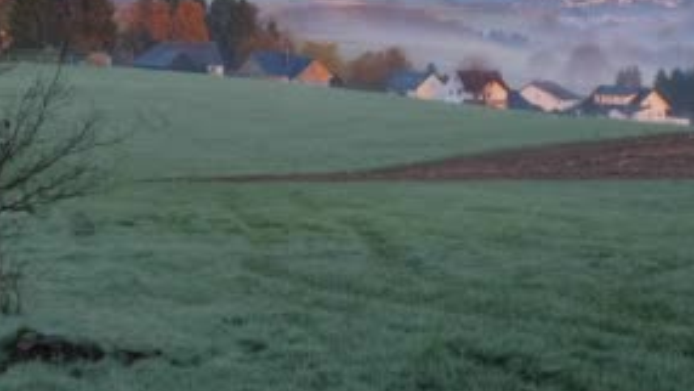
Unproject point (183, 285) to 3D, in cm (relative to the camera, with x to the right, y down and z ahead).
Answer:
(-279, 153, 2187)

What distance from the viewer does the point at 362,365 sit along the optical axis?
1524cm

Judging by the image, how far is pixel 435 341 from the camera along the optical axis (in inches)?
640

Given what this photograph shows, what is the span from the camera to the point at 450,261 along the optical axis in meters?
23.7

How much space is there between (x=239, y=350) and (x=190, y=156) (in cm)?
4189

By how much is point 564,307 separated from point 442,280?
3.64m

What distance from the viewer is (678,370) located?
46.3ft

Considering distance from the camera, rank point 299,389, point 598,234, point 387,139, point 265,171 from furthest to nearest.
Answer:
1. point 387,139
2. point 265,171
3. point 598,234
4. point 299,389

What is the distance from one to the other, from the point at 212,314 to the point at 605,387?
697 cm

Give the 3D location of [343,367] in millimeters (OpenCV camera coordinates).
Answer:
(-41, 2023, 15101)

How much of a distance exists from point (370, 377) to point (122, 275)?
30.1 ft

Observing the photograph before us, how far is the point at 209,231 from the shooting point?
29842 mm

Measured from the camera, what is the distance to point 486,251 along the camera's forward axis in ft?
81.1

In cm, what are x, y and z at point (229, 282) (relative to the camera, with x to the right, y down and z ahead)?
(-202, 150, 2206)

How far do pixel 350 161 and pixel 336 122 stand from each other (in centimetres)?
1895

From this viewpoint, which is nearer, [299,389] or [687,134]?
[299,389]

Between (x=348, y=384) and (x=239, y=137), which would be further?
(x=239, y=137)

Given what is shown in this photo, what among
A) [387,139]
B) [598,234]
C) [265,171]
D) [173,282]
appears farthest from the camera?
[387,139]

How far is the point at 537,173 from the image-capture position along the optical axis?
157 ft

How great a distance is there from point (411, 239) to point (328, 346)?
10736 millimetres

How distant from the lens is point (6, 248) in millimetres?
26879

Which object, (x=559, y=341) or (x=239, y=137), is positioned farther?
(x=239, y=137)

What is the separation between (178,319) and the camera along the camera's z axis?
60.6 feet
